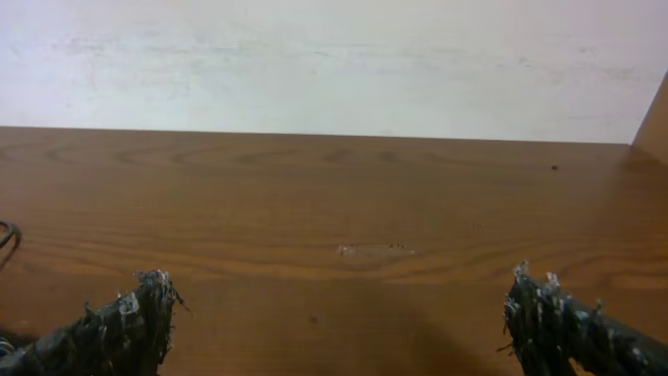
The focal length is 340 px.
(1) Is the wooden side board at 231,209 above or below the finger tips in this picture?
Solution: above
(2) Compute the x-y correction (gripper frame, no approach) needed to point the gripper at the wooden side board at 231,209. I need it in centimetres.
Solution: left 12.3 centimetres, then down 12.6 centimetres
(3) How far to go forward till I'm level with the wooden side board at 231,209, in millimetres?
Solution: ~291 millimetres
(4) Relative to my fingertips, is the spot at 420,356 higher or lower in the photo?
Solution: lower
